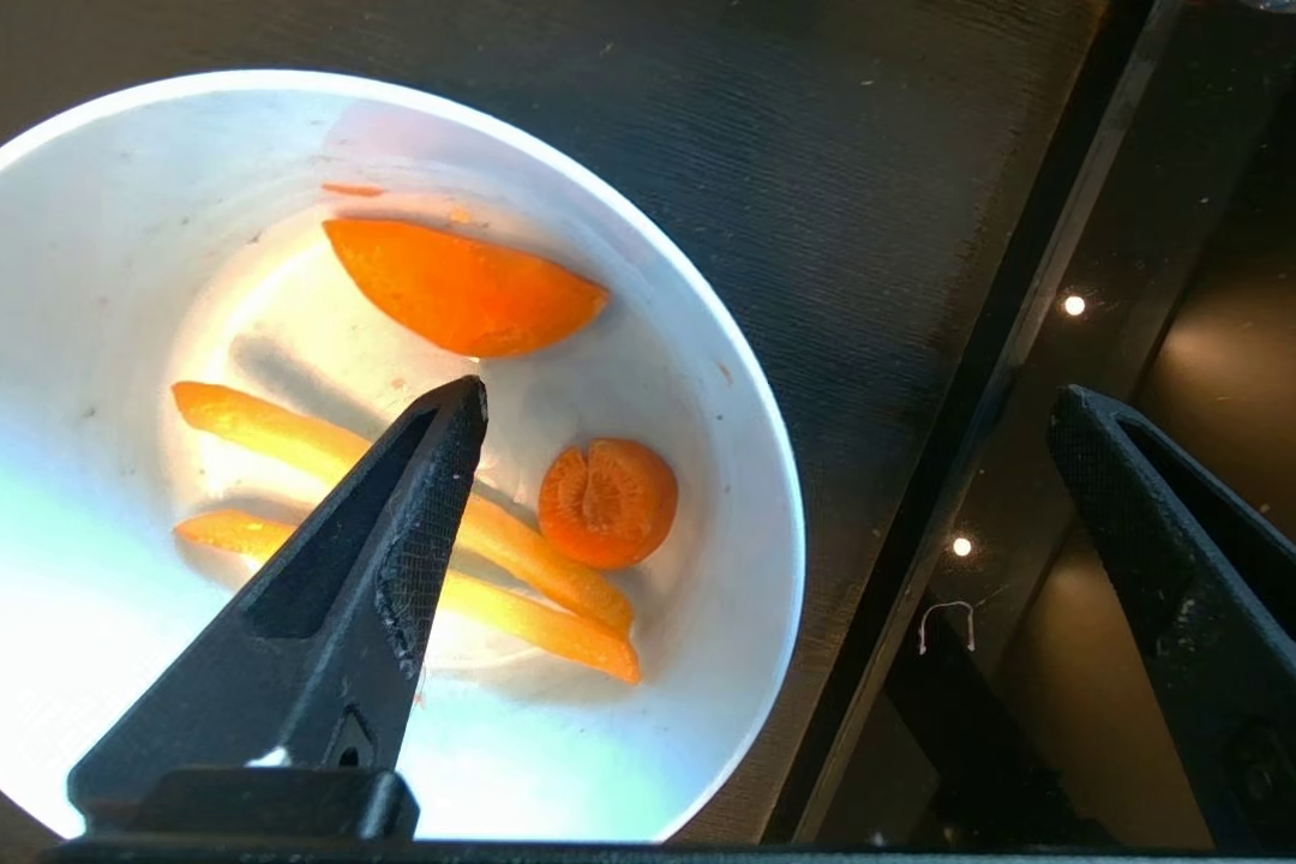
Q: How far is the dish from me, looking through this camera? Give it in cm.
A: 11.2 cm
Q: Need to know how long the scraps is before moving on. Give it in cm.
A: 4.2 cm
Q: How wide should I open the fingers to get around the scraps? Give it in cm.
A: 2.0 cm
